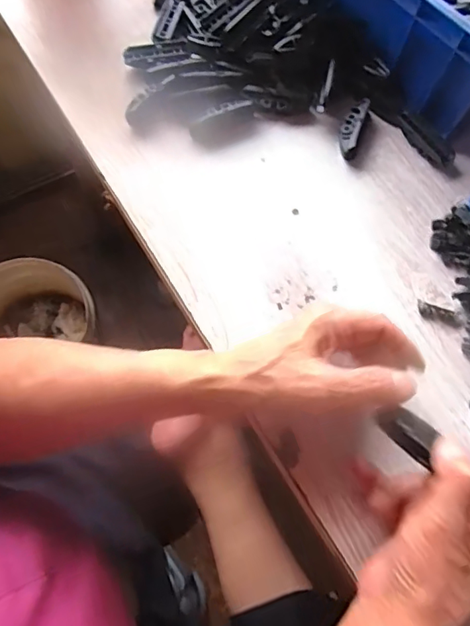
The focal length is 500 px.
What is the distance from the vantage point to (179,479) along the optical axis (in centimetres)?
55.3

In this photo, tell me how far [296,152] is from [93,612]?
41.3 cm

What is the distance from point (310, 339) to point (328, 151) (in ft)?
0.784

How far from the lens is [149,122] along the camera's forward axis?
1.578 feet

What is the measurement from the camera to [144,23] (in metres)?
0.509

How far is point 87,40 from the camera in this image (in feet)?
1.678

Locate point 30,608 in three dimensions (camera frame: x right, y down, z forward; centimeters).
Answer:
(-12.8, 17.7, 33.4)

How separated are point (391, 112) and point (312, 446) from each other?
339 mm

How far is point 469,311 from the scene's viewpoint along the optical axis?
0.442m

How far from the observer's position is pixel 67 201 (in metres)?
1.236

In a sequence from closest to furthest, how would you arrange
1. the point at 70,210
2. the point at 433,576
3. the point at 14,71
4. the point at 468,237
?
the point at 433,576 < the point at 468,237 < the point at 14,71 < the point at 70,210

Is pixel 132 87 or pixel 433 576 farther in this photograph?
pixel 132 87

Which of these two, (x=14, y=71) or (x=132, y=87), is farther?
(x=14, y=71)

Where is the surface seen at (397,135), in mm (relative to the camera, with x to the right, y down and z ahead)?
(167, -189, 500)

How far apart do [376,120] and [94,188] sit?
35.17 inches

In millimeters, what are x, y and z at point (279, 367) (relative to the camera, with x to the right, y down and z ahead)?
(28, 31, 337)

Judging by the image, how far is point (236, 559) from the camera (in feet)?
1.816

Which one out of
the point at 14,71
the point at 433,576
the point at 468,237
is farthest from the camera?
the point at 14,71

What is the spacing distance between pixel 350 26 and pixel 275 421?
0.404m

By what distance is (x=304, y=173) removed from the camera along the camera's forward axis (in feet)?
1.581

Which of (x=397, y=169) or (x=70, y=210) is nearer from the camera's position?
(x=397, y=169)

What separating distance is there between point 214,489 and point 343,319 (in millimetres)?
287

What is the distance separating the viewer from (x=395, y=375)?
339mm
